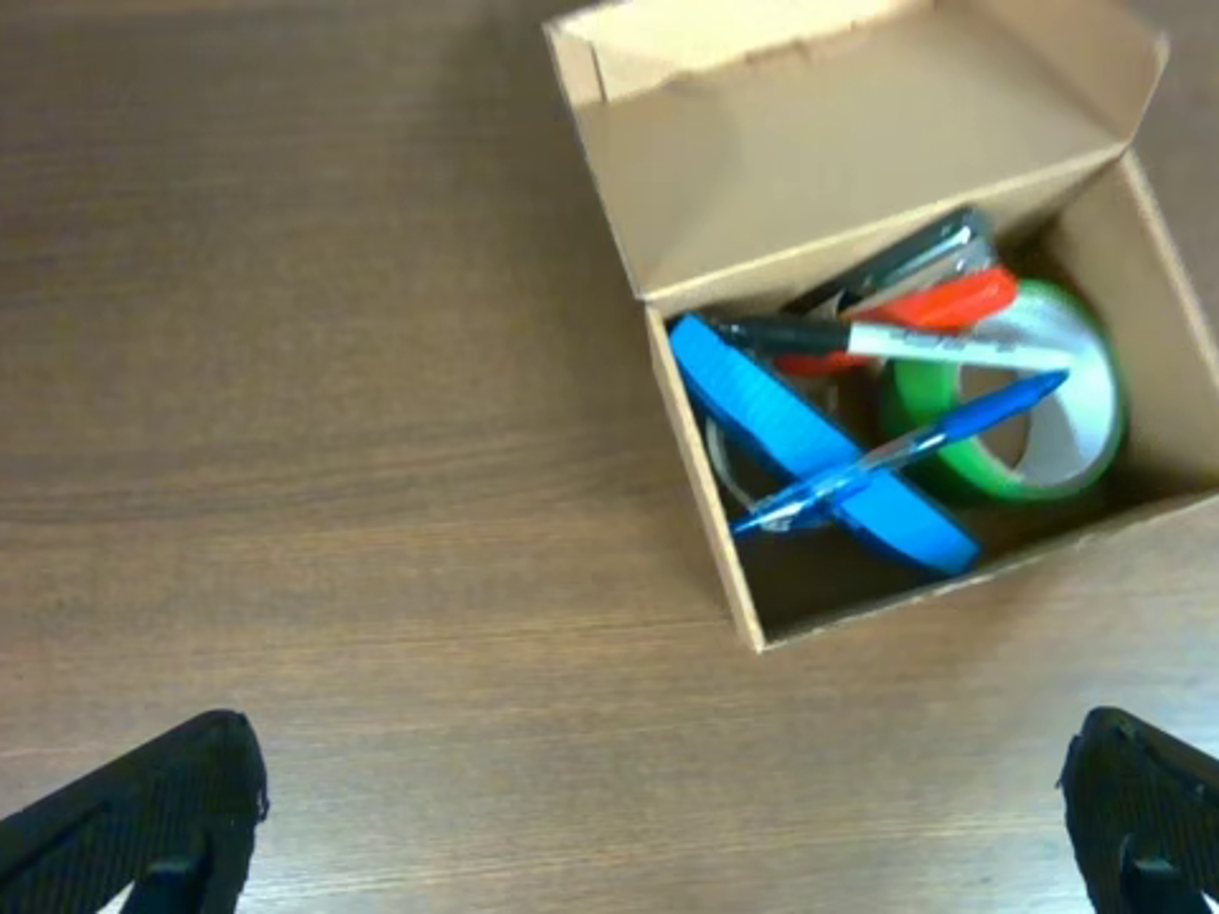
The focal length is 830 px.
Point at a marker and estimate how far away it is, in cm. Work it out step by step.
Location: (778, 516)
Endpoints: (732, 535), (1064, 380)
Apparent span = √((1064 − 732)² + (535 − 380)²) = 366 px
Physical span ≈ 13.9 cm
Depth = focal length × physical span ÷ apparent span = 830 × 13.9 ÷ 366 = 31.5 cm
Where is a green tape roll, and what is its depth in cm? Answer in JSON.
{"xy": [1075, 422], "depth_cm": 35.0}
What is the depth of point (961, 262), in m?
0.311
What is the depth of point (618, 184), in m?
0.342
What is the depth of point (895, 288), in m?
0.327
